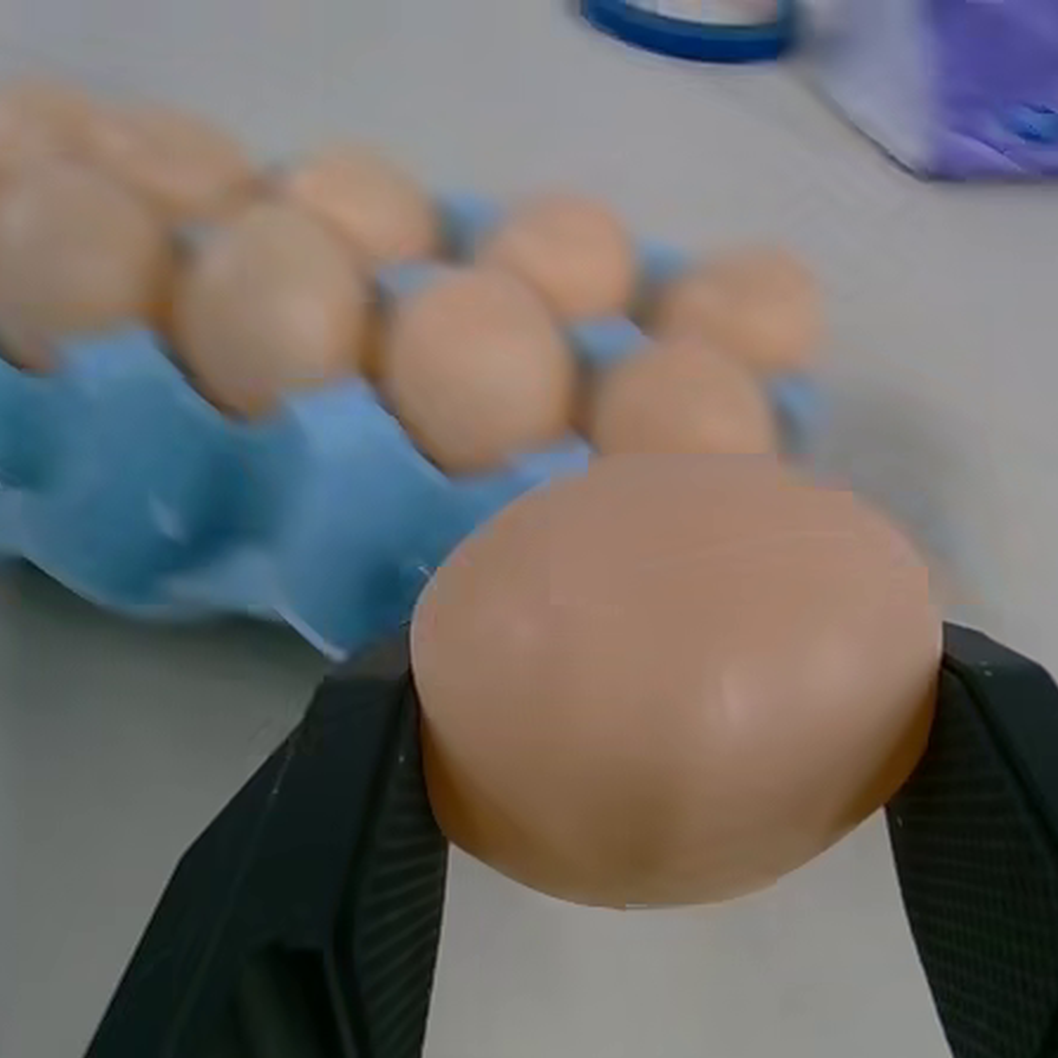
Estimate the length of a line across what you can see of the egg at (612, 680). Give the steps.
True span ≈ 4.5 cm
Edges: (416, 680), (936, 680)
Span in the image = 936 − 416 = 520 px
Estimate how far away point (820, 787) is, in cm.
7.7
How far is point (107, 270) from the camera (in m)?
0.203
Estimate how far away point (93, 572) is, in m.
0.167
